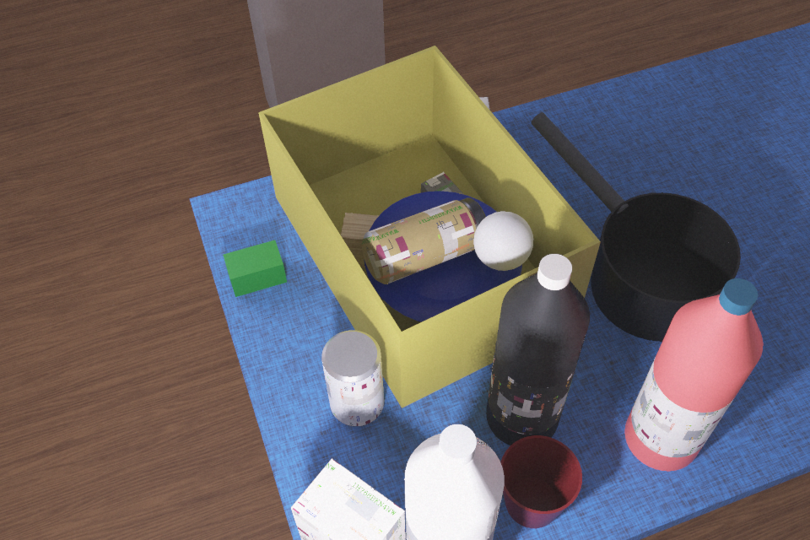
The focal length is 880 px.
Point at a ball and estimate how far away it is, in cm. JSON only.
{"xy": [503, 240], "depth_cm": 102.8}
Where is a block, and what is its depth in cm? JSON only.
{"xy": [255, 268], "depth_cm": 114.4}
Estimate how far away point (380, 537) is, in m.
0.817
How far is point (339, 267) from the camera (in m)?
1.065
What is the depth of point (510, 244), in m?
1.028
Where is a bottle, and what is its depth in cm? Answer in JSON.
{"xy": [453, 488], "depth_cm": 73.4}
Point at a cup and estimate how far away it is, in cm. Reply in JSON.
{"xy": [539, 480], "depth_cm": 101.5}
